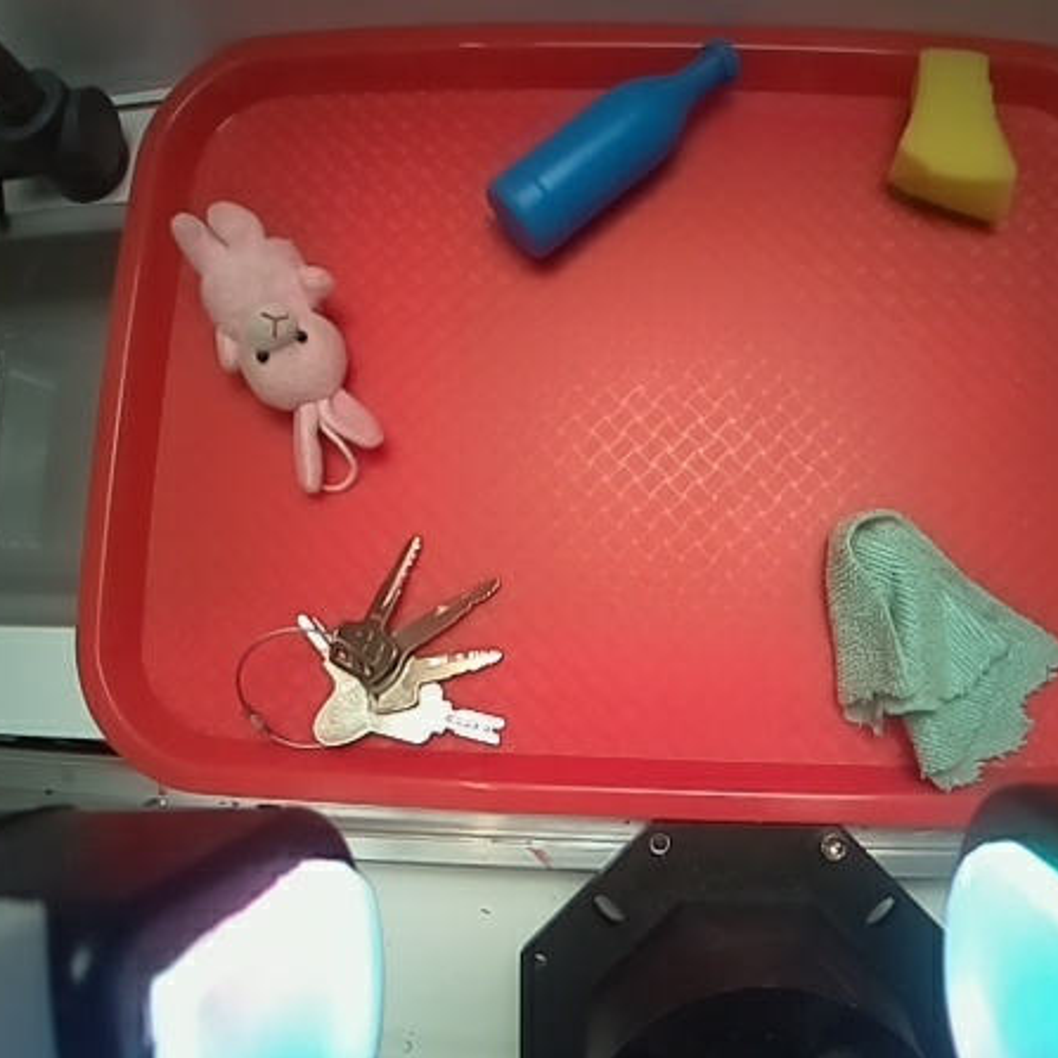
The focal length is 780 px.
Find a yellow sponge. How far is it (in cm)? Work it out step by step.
Location: (952, 140)
Endpoints: (909, 119), (1006, 145)
Apparent size = sqrt((1006 - 909)^2 + (145 - 119)^2) = 100 px
True size: about 3.9 cm
Distance = focal length * true size / apparent size = 780 * 3.9 / 100 = 30.4 cm
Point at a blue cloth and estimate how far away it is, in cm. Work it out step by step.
Location: (933, 647)
Endpoints: (826, 578), (1026, 737)
Apparent size = sqrt((1026 - 826)^2 + (737 - 578)^2) = 256 px
True size: about 9.4 cm
Distance = focal length * true size / apparent size = 780 * 9.4 / 256 = 28.6 cm
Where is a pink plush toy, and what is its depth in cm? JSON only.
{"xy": [278, 344], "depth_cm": 28.0}
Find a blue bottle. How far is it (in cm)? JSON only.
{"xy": [602, 155], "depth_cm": 28.9}
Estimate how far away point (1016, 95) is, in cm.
30.9
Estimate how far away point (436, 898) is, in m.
0.289
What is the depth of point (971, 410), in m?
0.301
